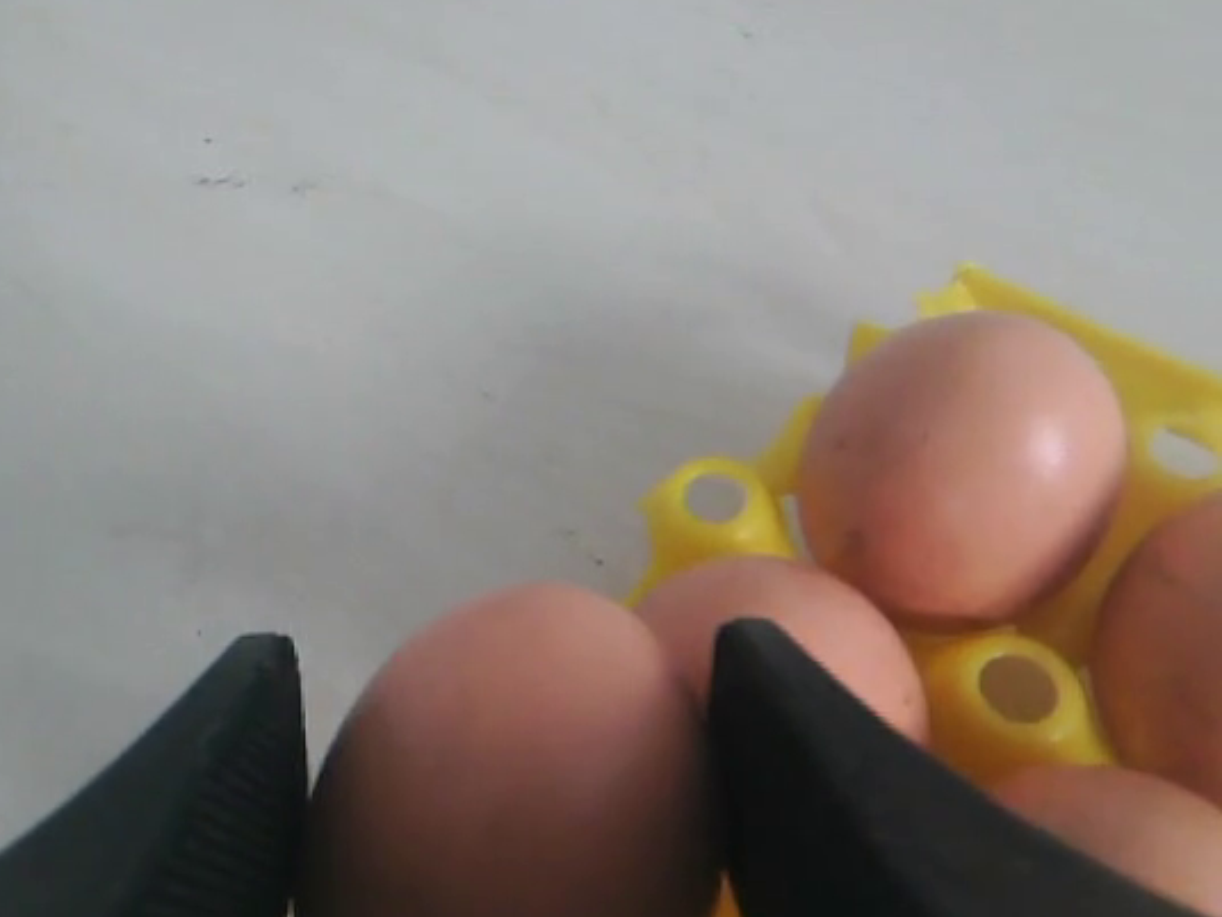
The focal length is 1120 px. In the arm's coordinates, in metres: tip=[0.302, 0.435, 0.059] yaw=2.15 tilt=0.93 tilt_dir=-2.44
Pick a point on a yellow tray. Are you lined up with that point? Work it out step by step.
Yellow tray: pixel (712, 509)
Going straight down, the gripper lands at: (503, 711)
Offset right in the picture ≈ 0.027 m
Offset up in the picture ≈ 0.043 m
Picture right, in the arm's axes = (cos(yaw), sin(yaw)) = (cos(2.15), sin(2.15)) = (-0.547, 0.837)
Picture up, in the arm's axes = (-sin(yaw), cos(yaw)) = (-0.837, -0.547)
Move = offset right * picture right + offset up * picture up = 0.027 * (-0.547, 0.837) + 0.043 * (-0.837, -0.547) = (-0.051, -0.001) m
Goal = tip + move = (0.302, 0.435) + (-0.051, -0.001) = (0.251, 0.434) m
Length of the move = sqrt((-0.051)^2 + (-0.001)^2) = 0.051 m
Lined up (within 0.02 m)? 0.051 >= 0.02, so no
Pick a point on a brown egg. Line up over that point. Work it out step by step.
Brown egg: pixel (507, 810)
Going straight down, the gripper lands at: (503, 711)
Offset right in the picture ≈ 0.003 m
Offset up in the picture ≈ -0.014 m
Picture right, in the arm's axes = (cos(yaw), sin(yaw)) = (cos(2.15), sin(2.15)) = (-0.547, 0.837)
Picture up, in the arm's axes = (-sin(yaw), cos(yaw)) = (-0.837, -0.547)
Move = offset right * picture right + offset up * picture up = 0.003 * (-0.547, 0.837) + (-0.014) * (-0.837, -0.547) = (0.010, 0.010) m
Goal = tip + move = (0.302, 0.435) + (0.010, 0.010) = (0.312, 0.445) m
Length of the move = sqrt(0.010^2 + 0.010^2) = 0.014 m
Lined up already (within 0.02 m)? 0.014 < 0.02, so yes
